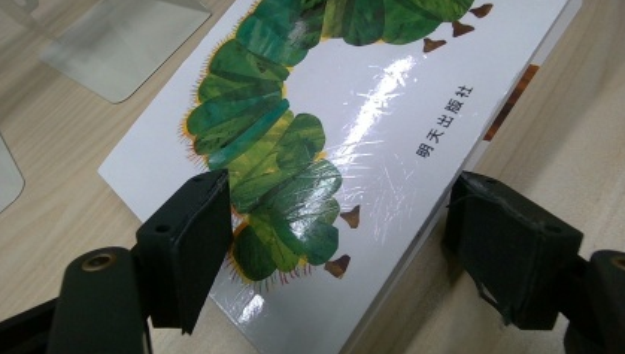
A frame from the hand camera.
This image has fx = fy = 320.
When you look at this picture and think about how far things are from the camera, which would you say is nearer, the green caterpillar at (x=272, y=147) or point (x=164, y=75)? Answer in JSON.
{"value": "green caterpillar at (x=272, y=147)"}
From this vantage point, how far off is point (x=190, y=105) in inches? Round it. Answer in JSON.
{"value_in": 5}
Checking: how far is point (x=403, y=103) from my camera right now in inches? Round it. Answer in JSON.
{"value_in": 4}
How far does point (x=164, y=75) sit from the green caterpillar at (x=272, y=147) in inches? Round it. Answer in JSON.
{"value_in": 5}
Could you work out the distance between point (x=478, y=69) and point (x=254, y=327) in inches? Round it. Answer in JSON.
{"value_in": 4}
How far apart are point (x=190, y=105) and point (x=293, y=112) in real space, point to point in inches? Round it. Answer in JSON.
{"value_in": 2}
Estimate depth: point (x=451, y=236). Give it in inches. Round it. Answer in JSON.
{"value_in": 4}
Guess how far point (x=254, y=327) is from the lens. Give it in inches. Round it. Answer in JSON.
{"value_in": 3}
